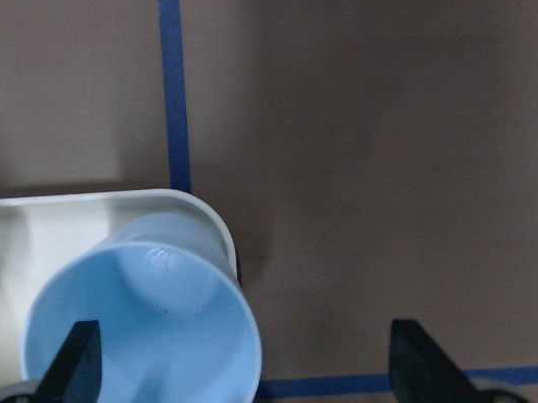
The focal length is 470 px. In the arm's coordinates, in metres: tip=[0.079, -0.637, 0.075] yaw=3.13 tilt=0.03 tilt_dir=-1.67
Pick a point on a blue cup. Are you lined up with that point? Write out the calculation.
Blue cup: pixel (157, 282)
Going straight down, the gripper lands at: (249, 325)
Gap right in the picture ≈ -0.041 m
Gap up in the picture ≈ -0.008 m, ignoring height (the point only appears above the landing spot because of the viewpoint)
Picture right, in the arm's axes = (cos(yaw), sin(yaw)) = (cos(3.13), sin(3.13)) = (-1.000, 0.012)
Picture up, in the arm's axes = (-sin(yaw), cos(yaw)) = (-0.012, -1.000)
Move = gap right × picture right + gap up × picture up = -0.041 × (-1.000, 0.012) + (-0.008) × (-0.012, -1.000) = (0.041, 0.008) m
New position = tip + move = (0.079, -0.637) + (0.041, 0.008) = (0.120, -0.629) m
Length of the move = √(0.041² + 0.008²) = 0.042 m
Lined up (within 0.02 m)? 0.042 ≥ 0.02, so no
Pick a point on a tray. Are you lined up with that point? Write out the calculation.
Tray: pixel (28, 236)
Going straight down, the gripper lands at: (249, 325)
Gap right in the picture ≈ -0.103 m
Gap up in the picture ≈ 0.016 m
Picture right, in the arm's axes = (cos(yaw), sin(yaw)) = (cos(3.13), sin(3.13)) = (-1.000, 0.012)
Picture up, in the arm's axes = (-sin(yaw), cos(yaw)) = (-0.012, -1.000)
Move = gap right × picture right + gap up × picture up = -0.103 × (-1.000, 0.012) + 0.016 × (-0.012, -1.000) = (0.103, -0.017) m
New position = tip + move = (0.079, -0.637) + (0.103, -0.017) = (0.182, -0.654) m
Length of the move = √(0.103² + (-0.017)²) = 0.104 m
Lined up (within 0.02 m)? 0.104 ≥ 0.02, so no
